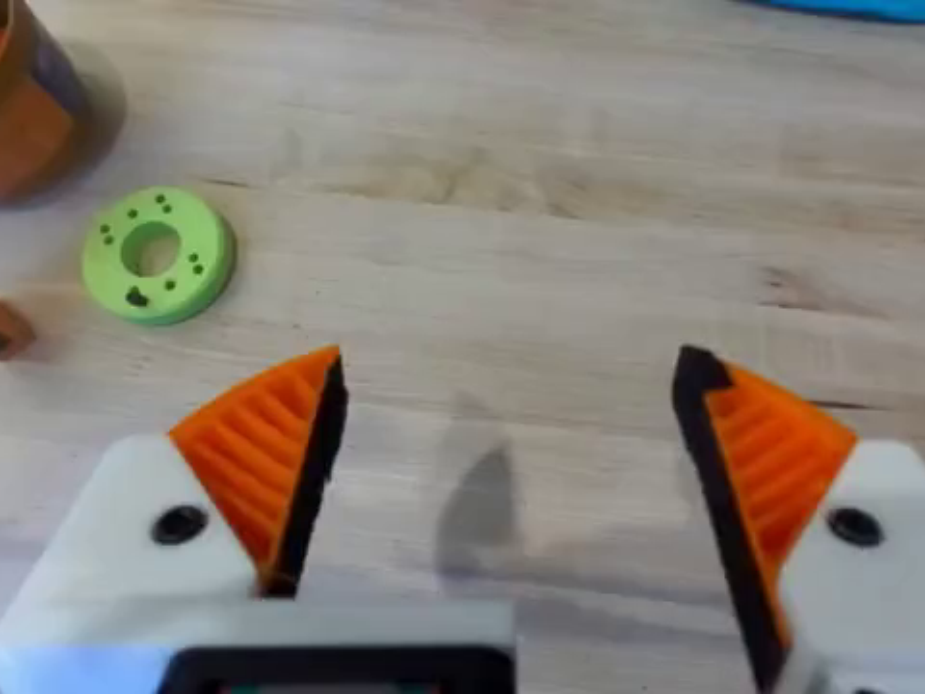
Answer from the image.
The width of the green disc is 0.09 m.
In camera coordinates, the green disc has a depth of 0.43 m.
